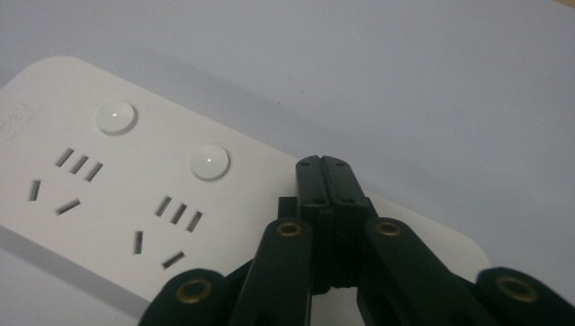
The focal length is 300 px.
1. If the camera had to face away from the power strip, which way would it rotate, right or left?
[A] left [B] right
B
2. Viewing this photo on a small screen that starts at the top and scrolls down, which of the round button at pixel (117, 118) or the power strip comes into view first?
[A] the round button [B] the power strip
A
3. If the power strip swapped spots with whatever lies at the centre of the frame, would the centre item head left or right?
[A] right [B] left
B
